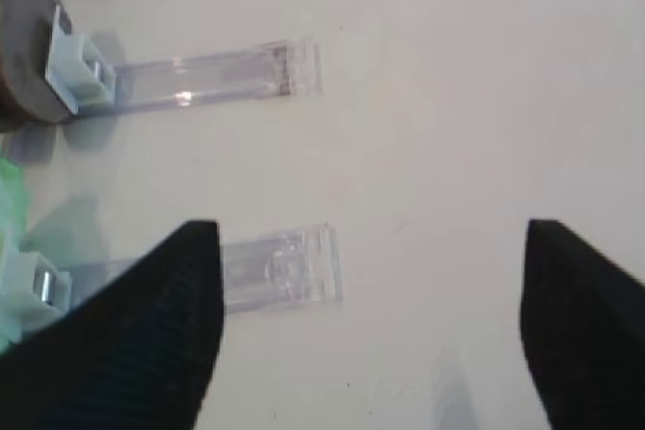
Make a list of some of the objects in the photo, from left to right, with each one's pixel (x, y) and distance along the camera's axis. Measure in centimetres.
- white plastic block: [77, 72]; 36.0 cm
- clear plastic rail: [290, 68]; 39.9 cm
- clear plastic rail: [292, 268]; 32.9 cm

